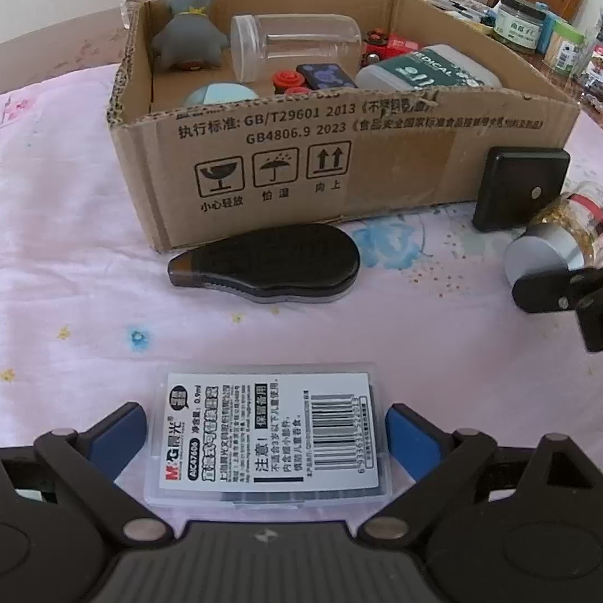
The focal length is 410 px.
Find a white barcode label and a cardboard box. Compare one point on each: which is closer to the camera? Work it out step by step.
White barcode label: pixel (267, 437), depth ~ 13.9 cm
Cardboard box: pixel (380, 161), depth ~ 17.7 cm
Depths: 13.9 < 17.7
Answer: white barcode label
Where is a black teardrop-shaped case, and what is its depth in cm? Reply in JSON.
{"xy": [270, 271], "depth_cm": 17.3}
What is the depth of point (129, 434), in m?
0.124
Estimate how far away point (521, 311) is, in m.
0.180
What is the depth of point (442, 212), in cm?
21.6
